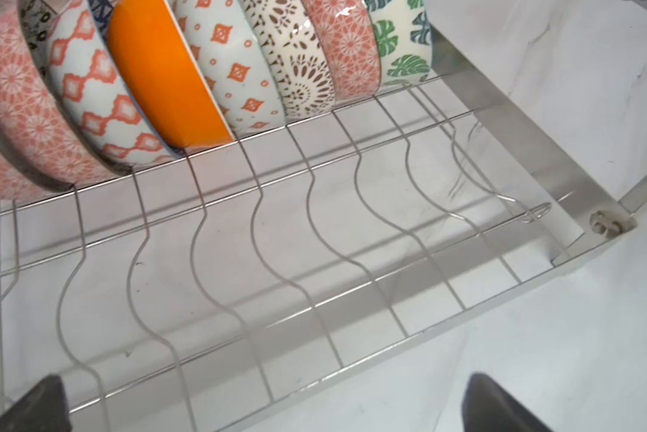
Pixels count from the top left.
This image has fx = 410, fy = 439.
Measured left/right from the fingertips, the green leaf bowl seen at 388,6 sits 3 inches to the right.
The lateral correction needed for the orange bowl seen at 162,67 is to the left.
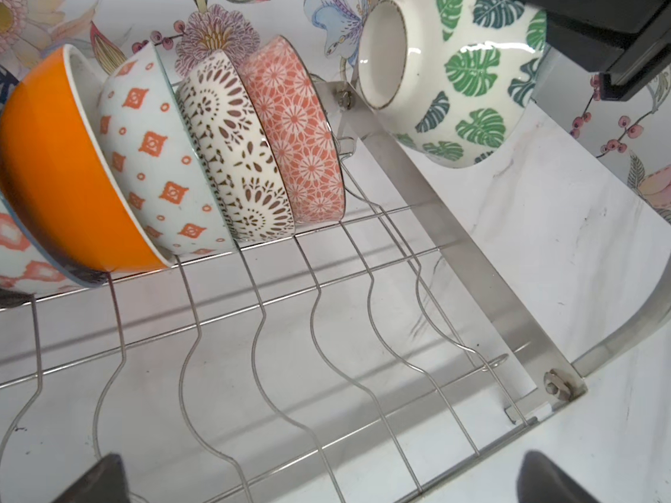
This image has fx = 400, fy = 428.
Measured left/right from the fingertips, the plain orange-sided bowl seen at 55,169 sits 4 inches to the left.
